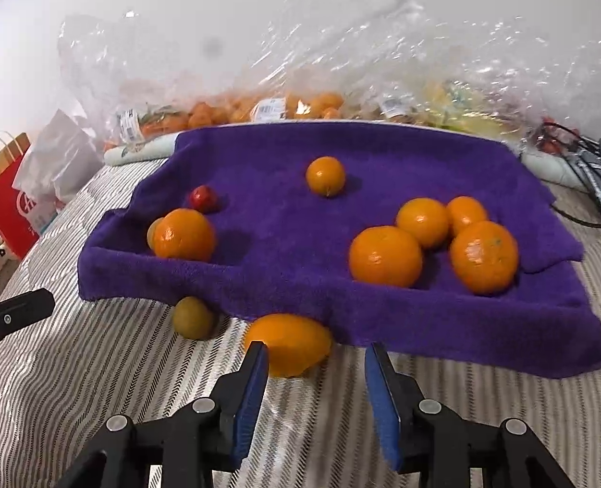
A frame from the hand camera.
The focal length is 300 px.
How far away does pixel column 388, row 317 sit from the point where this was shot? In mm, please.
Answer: 133 mm
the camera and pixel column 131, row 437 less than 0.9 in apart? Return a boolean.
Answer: false
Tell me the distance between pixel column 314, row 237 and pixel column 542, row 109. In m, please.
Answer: 0.310 m
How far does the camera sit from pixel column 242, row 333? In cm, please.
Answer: 16.4 cm
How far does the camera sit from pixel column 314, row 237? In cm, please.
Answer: 20.8 cm
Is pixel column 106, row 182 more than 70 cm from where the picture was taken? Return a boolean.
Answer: false
